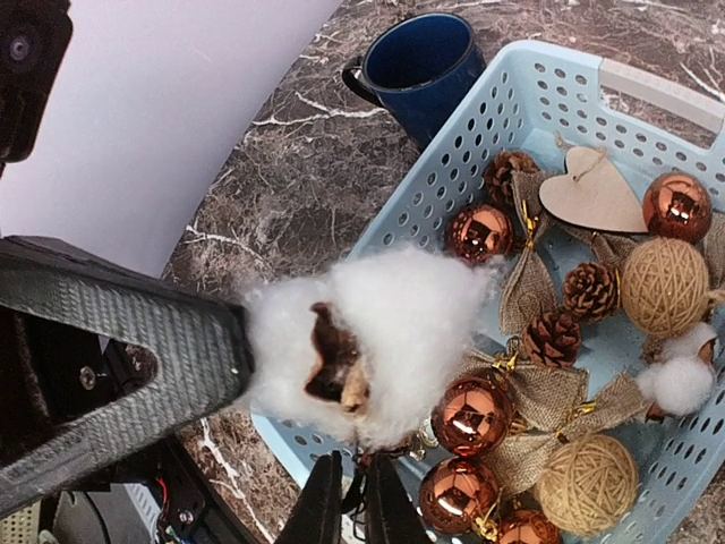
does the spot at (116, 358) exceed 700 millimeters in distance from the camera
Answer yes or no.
No
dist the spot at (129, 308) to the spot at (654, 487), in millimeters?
Around 221 millimeters
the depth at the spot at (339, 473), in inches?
Around 3.2 inches
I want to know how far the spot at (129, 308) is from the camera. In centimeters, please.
Around 5.8 centimeters
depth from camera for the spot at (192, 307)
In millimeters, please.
Around 60 millimeters
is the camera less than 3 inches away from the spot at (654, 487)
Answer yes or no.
No
